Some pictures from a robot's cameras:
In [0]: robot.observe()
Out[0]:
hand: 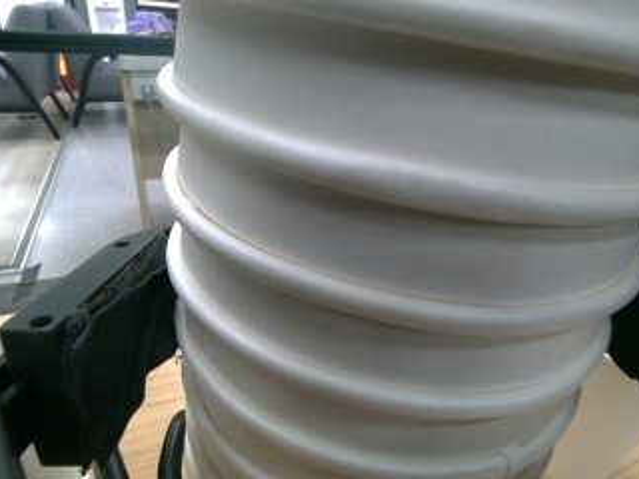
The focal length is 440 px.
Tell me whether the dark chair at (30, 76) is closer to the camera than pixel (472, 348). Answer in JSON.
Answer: {"answer": false}
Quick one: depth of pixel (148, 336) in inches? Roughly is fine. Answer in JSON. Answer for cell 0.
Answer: {"answer_in": 3}
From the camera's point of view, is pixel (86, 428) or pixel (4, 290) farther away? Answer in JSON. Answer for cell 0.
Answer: {"answer": "pixel (4, 290)"}
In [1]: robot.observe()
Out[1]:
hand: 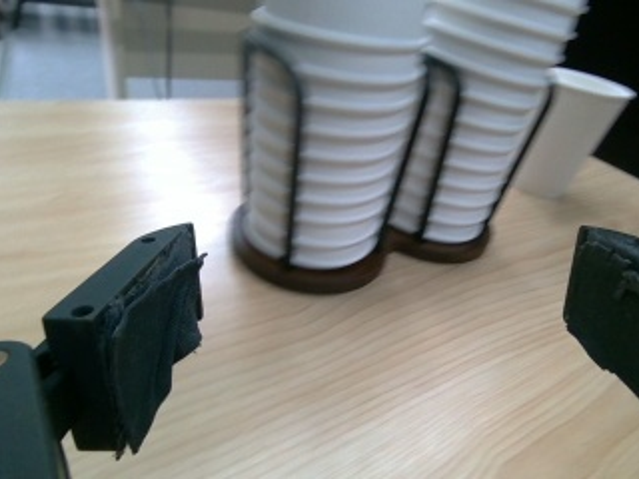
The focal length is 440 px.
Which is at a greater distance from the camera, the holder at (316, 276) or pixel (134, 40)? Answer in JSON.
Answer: {"answer": "pixel (134, 40)"}
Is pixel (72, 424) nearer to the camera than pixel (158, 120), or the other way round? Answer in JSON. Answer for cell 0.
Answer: {"answer": "pixel (72, 424)"}
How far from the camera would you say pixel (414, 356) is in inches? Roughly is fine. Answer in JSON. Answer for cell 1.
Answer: {"answer_in": 9}
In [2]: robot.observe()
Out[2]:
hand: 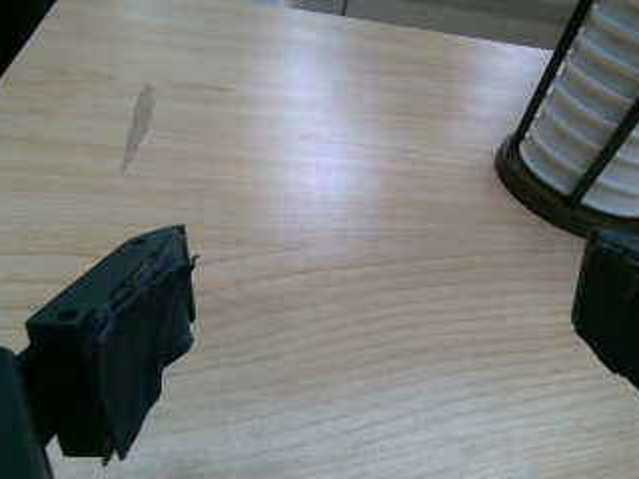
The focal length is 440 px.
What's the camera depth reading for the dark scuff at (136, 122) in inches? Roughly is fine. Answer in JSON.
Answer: {"answer_in": 10}
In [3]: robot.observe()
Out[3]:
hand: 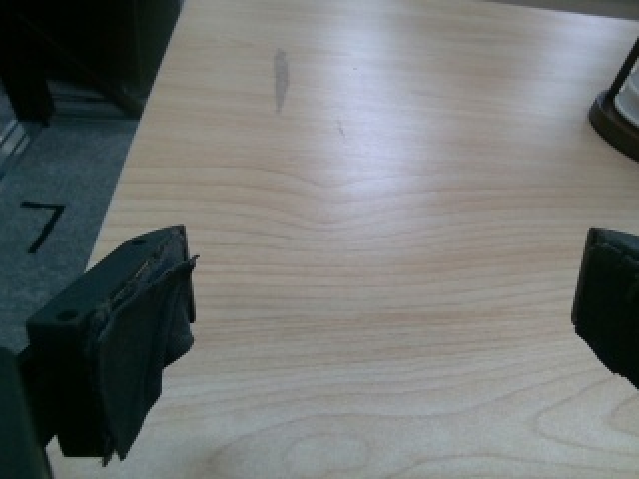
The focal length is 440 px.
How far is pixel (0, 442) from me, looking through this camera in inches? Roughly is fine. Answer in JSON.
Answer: {"answer_in": 2}
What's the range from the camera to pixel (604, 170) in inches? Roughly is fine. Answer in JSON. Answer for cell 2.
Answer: {"answer_in": 9}
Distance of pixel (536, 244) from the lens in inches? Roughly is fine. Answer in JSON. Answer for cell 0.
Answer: {"answer_in": 2}
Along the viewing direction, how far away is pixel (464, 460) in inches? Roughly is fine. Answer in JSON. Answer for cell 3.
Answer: {"answer_in": 5}
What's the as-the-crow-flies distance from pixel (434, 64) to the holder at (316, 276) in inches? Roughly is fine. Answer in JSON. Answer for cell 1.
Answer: {"answer_in": 6}
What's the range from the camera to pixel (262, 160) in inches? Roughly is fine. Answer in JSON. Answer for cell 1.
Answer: {"answer_in": 9}
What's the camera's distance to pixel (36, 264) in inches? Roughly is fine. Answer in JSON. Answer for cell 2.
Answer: {"answer_in": 6}
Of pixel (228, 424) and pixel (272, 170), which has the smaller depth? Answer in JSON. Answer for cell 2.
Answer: {"answer": "pixel (228, 424)"}
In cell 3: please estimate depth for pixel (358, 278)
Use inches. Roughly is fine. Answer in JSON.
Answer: {"answer_in": 7}
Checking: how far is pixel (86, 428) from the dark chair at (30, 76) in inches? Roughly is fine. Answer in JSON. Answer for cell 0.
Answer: {"answer_in": 135}
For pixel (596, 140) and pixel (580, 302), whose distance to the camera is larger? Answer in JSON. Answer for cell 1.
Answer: {"answer": "pixel (596, 140)"}
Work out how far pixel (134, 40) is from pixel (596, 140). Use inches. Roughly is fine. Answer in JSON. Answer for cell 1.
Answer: {"answer_in": 58}
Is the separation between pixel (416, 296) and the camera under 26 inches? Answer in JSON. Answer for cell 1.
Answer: {"answer": true}
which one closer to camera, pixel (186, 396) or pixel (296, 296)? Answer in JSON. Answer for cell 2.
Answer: {"answer": "pixel (186, 396)"}
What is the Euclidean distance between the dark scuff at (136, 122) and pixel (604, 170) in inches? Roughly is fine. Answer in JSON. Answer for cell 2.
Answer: {"answer_in": 10}
